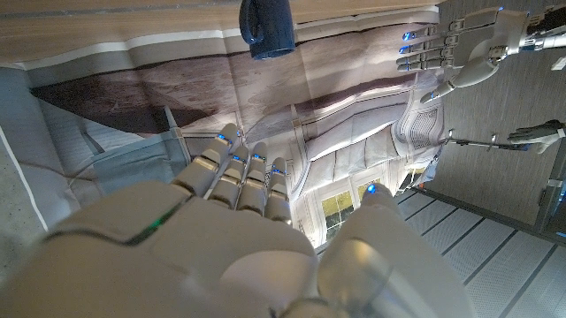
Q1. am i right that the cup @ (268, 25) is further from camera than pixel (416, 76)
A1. No.

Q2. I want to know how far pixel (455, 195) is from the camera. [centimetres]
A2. 200 centimetres.

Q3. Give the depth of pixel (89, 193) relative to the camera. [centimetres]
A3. 54 centimetres.

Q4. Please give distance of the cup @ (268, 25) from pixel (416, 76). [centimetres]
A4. 81 centimetres.

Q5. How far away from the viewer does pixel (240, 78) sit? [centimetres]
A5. 58 centimetres.

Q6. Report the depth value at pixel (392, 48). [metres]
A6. 0.73 metres.

